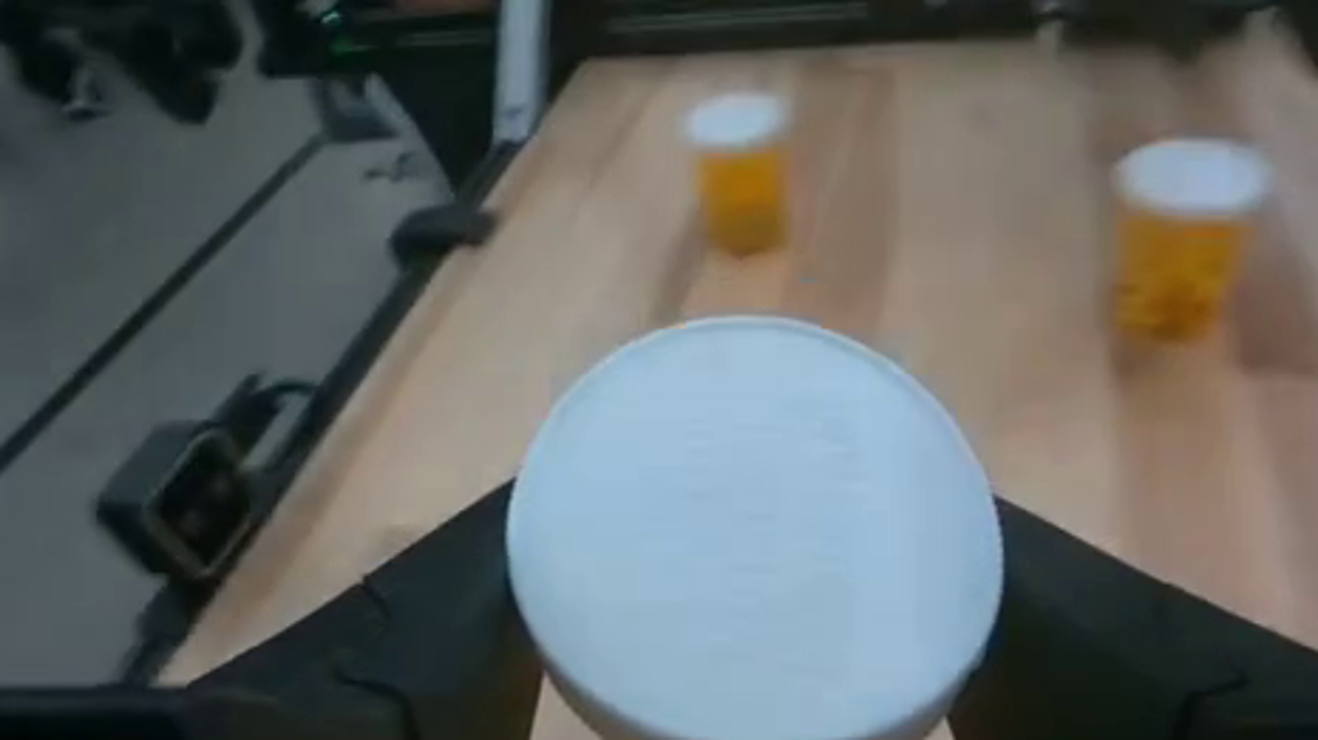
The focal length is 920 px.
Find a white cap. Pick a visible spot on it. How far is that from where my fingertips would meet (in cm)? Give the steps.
Where the fingertips would meet: at (734, 506), depth ≈ 10.9 cm
White cap: at (758, 525), depth ≈ 8.0 cm
Forward = object depth - fingertip depth = 8.0 - 10.9 = -2.9 cm
Right of the fingertips ≈ -0.1 cm
Down from the fingertips ≈ -0.3 cm
Distance = √(forward² + right² + down²) = √((-2.9)² + (-0.1)² + (-0.3)²) = 2.9 cm
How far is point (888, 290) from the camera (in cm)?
41.4
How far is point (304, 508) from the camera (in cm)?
38.2
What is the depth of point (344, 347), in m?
0.457
